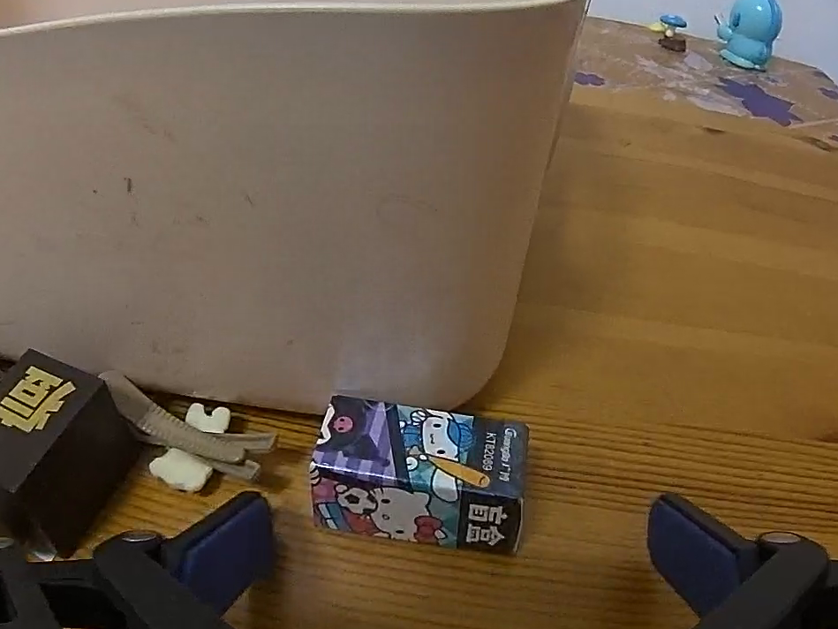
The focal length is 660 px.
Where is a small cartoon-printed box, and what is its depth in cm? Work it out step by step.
Pixel: (419, 478)
Edges: (309, 460), (524, 489)
Size in the image = sqrt((524 - 309)^2 + (489 - 460)^2) = 217 px
True size ≈ 4.9 cm
Depth = focal length * true size / size in the image = 660 * 4.9 / 217 = 14.9 cm
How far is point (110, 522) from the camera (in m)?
0.151
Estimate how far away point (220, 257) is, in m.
0.133
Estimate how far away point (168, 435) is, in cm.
16.3
